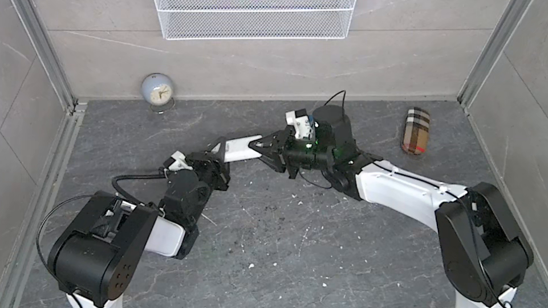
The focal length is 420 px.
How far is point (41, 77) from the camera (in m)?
1.143
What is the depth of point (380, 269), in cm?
91.0
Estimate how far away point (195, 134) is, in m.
1.148
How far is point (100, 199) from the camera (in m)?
0.575
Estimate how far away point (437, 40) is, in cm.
111.3
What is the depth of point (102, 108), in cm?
122.0
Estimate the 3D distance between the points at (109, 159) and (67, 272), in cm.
60.8
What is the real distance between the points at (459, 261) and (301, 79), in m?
0.768
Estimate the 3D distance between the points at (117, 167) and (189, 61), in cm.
35.2
